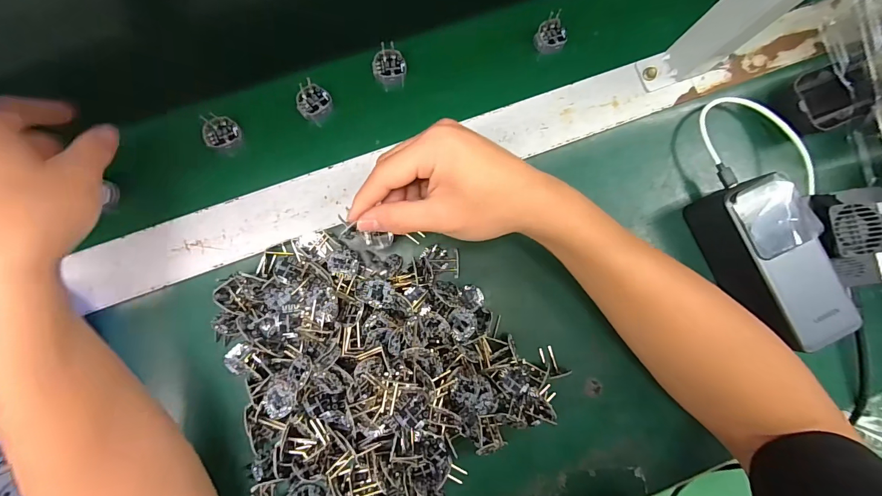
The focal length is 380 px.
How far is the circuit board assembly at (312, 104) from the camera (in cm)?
33.1
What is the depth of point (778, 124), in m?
0.317
